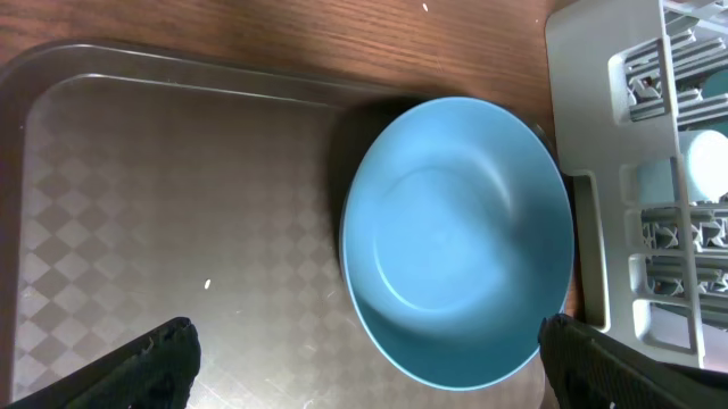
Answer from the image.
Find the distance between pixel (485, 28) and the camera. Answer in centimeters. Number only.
34.4
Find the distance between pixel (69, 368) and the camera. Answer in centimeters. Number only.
19.9
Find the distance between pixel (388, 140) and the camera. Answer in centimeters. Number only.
24.8
